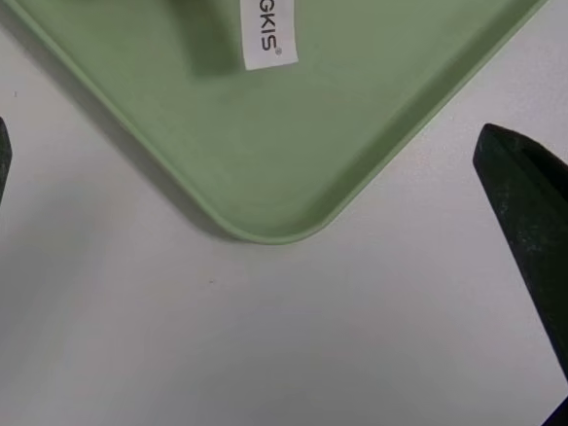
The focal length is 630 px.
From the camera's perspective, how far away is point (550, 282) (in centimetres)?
10.4

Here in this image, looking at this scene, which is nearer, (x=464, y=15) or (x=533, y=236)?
(x=533, y=236)

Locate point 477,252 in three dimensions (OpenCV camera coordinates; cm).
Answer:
(8.2, 1.6, 28.7)

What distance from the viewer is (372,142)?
0.27 meters

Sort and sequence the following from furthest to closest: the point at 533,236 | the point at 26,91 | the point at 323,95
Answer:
the point at 323,95 → the point at 26,91 → the point at 533,236

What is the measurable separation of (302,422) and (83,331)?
0.10 metres

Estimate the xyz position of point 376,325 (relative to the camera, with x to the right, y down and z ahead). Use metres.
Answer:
(0.038, 0.047, 0.277)

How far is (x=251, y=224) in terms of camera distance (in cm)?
25.5

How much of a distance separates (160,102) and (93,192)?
0.144ft

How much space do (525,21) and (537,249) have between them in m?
0.20

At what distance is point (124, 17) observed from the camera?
23.3cm

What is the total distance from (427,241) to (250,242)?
7.7 centimetres

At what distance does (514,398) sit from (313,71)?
16.9 cm

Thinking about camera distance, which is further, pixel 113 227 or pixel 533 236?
pixel 113 227

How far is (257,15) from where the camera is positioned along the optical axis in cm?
21.5

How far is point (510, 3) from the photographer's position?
279mm

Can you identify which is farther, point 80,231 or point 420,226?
point 420,226

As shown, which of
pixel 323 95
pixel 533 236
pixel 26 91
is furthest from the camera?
pixel 323 95

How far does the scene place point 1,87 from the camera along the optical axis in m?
0.22

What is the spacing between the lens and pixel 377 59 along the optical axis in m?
0.26

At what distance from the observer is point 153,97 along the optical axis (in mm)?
239

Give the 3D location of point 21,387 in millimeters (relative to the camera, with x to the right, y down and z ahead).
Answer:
(-102, 68, 237)

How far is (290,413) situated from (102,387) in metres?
0.08
